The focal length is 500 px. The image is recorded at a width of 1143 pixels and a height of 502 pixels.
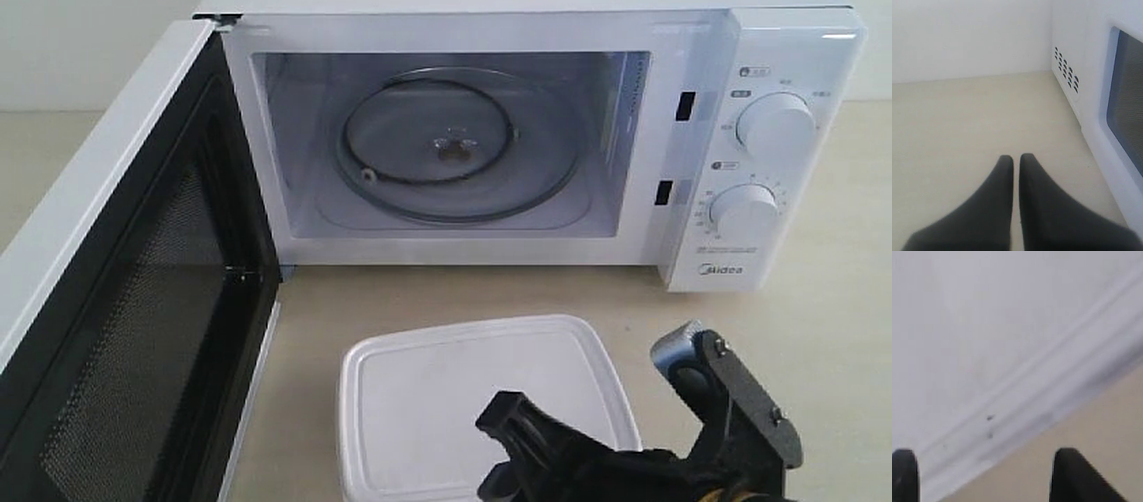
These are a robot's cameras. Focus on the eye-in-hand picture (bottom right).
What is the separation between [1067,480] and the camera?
4.03 inches

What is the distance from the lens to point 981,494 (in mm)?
236

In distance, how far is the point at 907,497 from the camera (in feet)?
0.331

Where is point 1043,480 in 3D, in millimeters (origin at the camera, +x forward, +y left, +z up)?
(210, -11, -43)

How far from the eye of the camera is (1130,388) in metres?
0.179

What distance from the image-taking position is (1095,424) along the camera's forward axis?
0.625ft

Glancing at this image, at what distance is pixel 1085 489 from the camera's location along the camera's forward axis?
0.319ft

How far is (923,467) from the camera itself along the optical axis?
17.8 centimetres

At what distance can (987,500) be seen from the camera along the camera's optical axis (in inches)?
9.19

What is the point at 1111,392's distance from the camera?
7.27 inches

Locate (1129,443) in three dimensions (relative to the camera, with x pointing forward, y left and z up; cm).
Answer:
(18.2, -4.0, -2.4)
